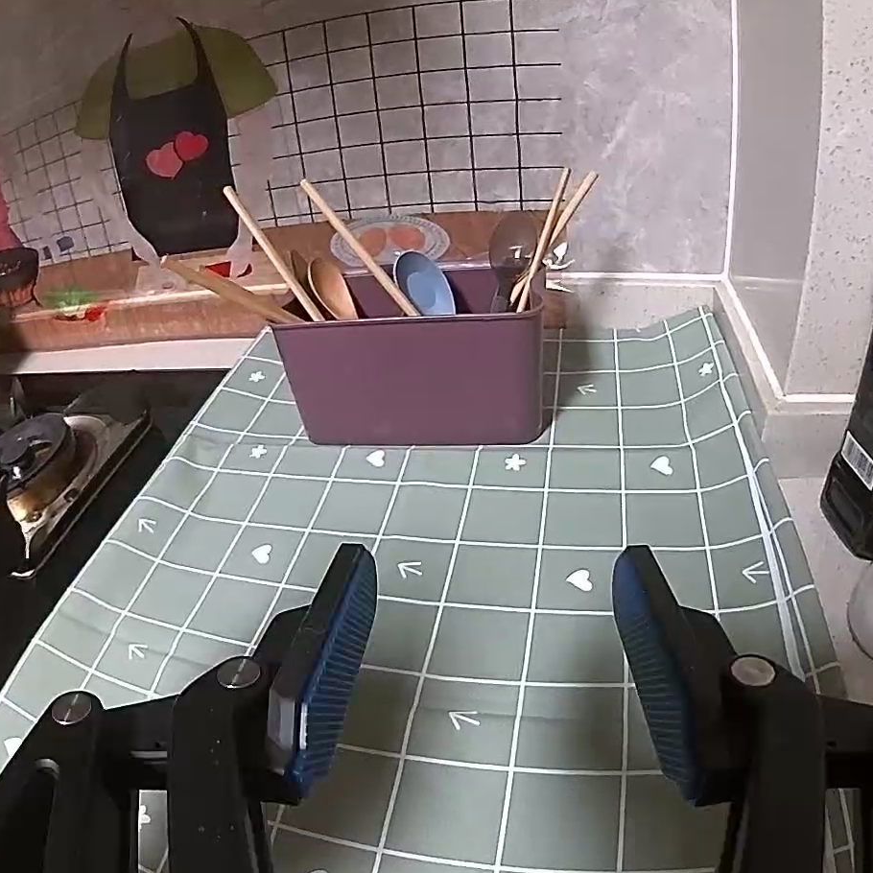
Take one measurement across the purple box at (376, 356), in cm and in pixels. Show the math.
True size ≈ 18.1 cm
Edge pixels: (281, 357), (542, 355)
Size in pixels = √((542 - 281)² + (357 - 355)²) = 261 px
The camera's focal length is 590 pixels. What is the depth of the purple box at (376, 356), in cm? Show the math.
Distance = focal length × true size / size in pixels = 590 × 18.1 / 261 = 40.9 cm
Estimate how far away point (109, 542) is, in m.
0.344
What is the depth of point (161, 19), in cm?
42.2
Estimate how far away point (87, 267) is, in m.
0.597
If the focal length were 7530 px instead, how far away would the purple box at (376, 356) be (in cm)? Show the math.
Distance = focal length × true size / size in pixels = 7530 × 18.1 / 261 = 522.2 cm
